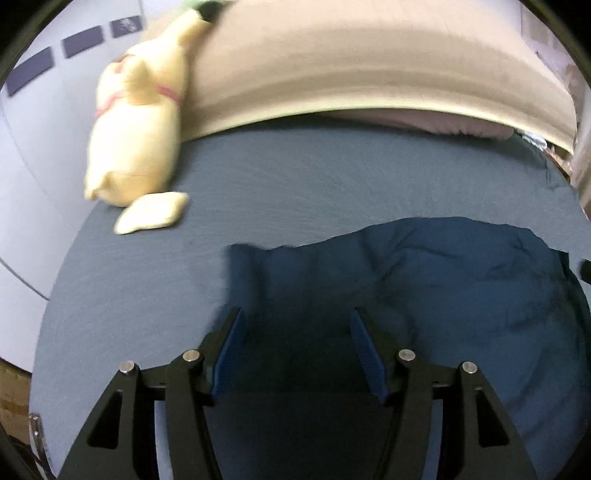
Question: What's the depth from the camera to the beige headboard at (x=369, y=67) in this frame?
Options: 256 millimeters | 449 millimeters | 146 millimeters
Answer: 256 millimeters

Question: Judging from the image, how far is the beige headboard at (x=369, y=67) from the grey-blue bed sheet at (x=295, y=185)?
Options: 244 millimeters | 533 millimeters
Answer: 244 millimeters

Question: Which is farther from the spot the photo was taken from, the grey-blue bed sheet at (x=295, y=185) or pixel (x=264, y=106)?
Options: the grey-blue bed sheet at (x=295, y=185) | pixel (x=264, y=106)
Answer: pixel (x=264, y=106)

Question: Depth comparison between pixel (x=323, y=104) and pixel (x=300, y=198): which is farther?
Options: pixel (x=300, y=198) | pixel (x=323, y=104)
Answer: pixel (x=323, y=104)

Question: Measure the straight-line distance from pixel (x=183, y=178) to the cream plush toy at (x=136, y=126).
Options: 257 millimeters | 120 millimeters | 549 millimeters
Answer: 120 millimeters

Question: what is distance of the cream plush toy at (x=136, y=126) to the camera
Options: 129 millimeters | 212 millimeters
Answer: 212 millimeters

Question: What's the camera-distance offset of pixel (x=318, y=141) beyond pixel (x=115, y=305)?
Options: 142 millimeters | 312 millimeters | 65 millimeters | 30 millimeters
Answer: 142 millimeters

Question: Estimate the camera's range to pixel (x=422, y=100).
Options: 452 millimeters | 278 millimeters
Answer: 278 millimeters

